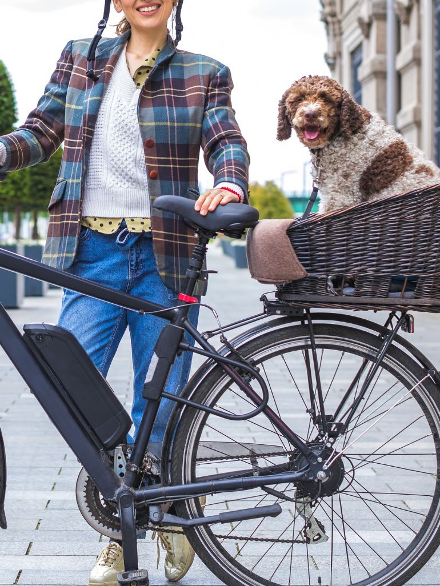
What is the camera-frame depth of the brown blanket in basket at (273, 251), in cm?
291.8
